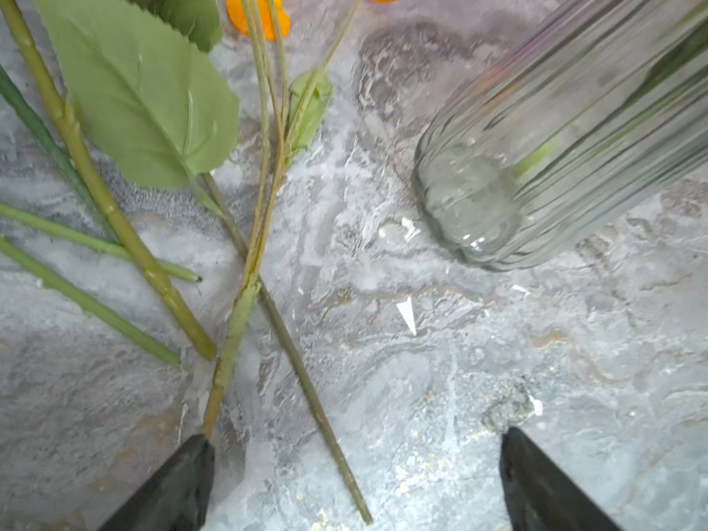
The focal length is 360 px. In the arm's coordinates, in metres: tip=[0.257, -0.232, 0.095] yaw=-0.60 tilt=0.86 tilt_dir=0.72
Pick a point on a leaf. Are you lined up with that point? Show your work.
Leaf: at (156, 102)
Going straight down, the gripper lands at: (299, 425)
Error right in the image: about -0.078 m
Error up in the image: about 0.130 m
Image right, in the arm's axes = (cos(yaw), sin(yaw)) = (cos(-0.60), sin(-0.60)) = (0.825, -0.565)
Image up, in the arm's axes = (-sin(yaw), cos(yaw)) = (0.565, 0.825)
Move = error right * image right + error up * image up = -0.078 * (0.825, -0.565) + 0.130 * (0.565, 0.825) = (0.009, 0.151) m
New position = tip + move = (0.257, -0.232) + (0.009, 0.151) = (0.266, -0.081) m
Length of the move = sqrt(0.009^2 + 0.151^2) = 0.151 m
Lined up (within 0.02 m)? 0.151 >= 0.02, so no
